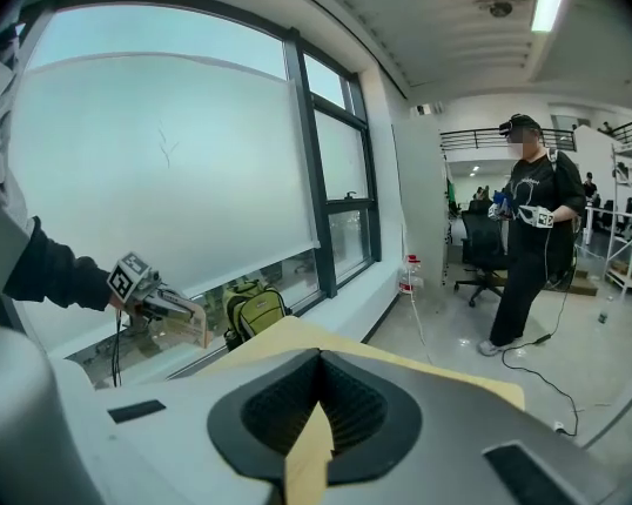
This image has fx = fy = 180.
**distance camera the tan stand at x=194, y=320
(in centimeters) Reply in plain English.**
32.7 cm, roughly.

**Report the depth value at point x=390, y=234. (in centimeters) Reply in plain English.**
Close to 178.7 cm.

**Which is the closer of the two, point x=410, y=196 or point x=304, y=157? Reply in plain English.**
Going with point x=304, y=157.

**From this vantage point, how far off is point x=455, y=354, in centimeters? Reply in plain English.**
I'd estimate 93.4 cm.

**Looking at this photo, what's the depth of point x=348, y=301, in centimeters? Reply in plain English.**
It's 124.1 cm away.

